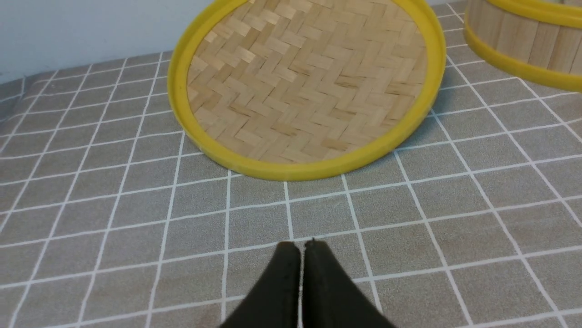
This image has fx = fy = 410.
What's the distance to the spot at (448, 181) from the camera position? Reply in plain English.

The spot at (448, 181) is at a depth of 12.4 in.

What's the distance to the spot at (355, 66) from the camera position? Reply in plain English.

The spot at (355, 66) is at a depth of 15.8 in.

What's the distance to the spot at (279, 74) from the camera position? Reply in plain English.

The spot at (279, 74) is at a depth of 16.4 in.

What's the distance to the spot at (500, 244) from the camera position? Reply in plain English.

The spot at (500, 244) is at a depth of 10.6 in.

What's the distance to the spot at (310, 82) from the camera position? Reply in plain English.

The spot at (310, 82) is at a depth of 16.0 in.

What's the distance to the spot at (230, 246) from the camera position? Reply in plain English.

The spot at (230, 246) is at a depth of 11.6 in.

